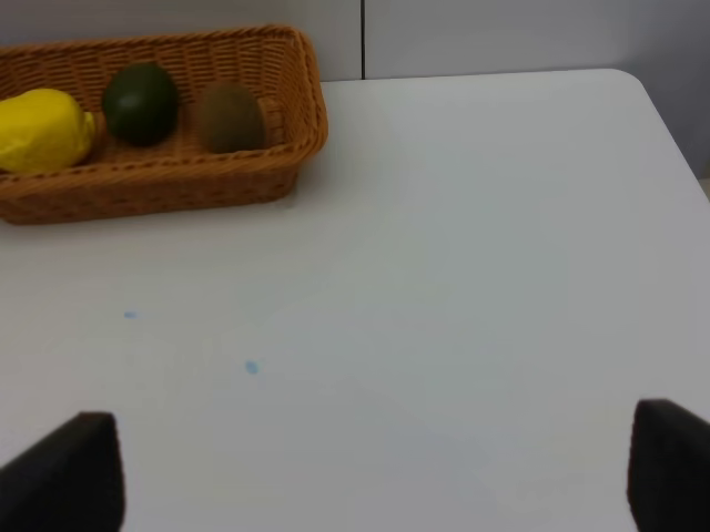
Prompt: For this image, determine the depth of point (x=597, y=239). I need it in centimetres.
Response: 52.9 cm

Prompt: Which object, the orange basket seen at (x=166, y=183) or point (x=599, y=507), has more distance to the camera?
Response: the orange basket seen at (x=166, y=183)

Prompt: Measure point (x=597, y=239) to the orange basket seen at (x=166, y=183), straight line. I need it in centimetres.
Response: 33.5 cm

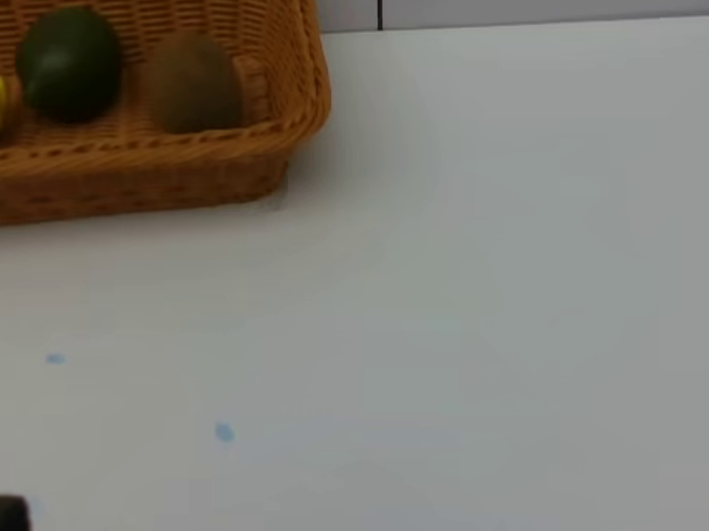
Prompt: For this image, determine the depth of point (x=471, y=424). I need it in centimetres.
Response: 44.9 cm

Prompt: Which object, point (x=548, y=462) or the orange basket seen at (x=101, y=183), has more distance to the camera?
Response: the orange basket seen at (x=101, y=183)

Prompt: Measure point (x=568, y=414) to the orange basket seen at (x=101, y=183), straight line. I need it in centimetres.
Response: 27.8 cm

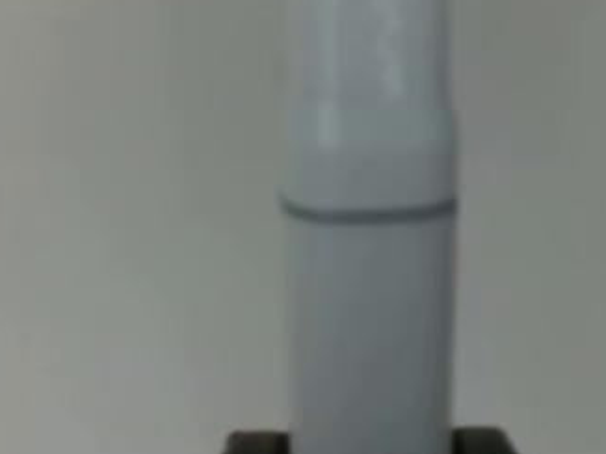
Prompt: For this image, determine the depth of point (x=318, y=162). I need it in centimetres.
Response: 9.2 cm

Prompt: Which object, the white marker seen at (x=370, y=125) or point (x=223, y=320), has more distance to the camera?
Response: point (x=223, y=320)

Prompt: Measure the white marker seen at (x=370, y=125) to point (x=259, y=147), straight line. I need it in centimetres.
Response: 11.1 cm

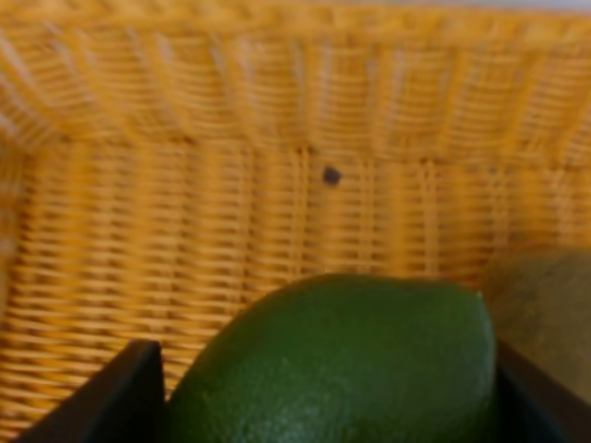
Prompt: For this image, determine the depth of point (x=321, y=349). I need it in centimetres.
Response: 8.7 cm

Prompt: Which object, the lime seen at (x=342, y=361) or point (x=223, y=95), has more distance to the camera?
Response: point (x=223, y=95)

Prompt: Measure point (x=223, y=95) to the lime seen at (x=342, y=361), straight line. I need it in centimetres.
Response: 14.2 cm

